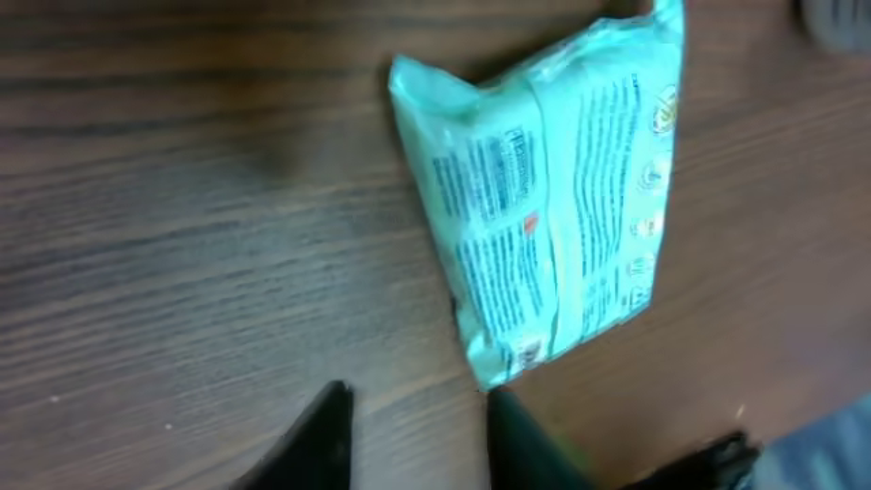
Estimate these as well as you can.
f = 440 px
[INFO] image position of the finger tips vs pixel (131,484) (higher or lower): higher
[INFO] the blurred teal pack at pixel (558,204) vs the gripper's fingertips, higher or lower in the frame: higher
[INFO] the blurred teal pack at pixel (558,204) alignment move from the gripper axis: 1.4 inches to the right, then 1.2 inches up
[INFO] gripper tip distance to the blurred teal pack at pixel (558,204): 2.5 inches
